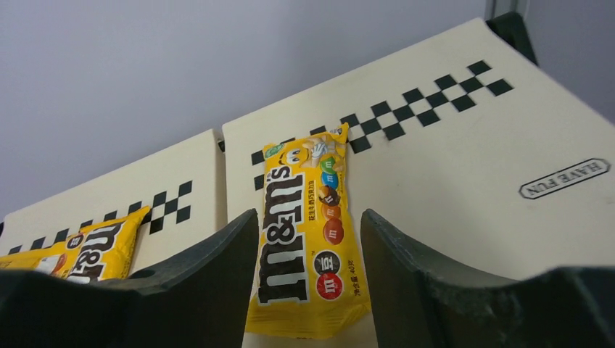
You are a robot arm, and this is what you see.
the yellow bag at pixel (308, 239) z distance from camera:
15.8cm
